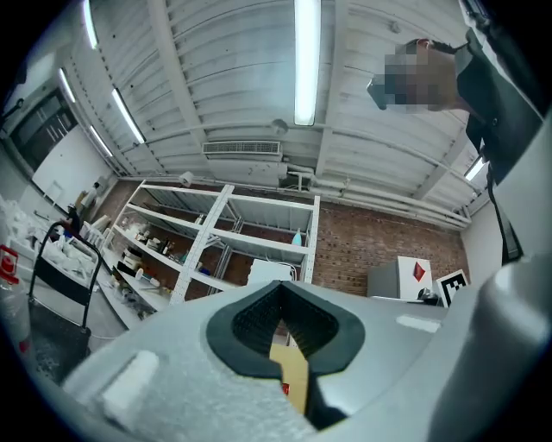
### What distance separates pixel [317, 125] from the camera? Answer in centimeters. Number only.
121.6

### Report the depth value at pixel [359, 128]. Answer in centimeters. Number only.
125.4

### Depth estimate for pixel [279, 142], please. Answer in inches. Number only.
60.4

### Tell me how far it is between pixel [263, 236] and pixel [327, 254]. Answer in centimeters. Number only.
88.0

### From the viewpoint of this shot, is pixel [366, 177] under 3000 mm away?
Yes.

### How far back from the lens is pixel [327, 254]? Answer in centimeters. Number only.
161.2

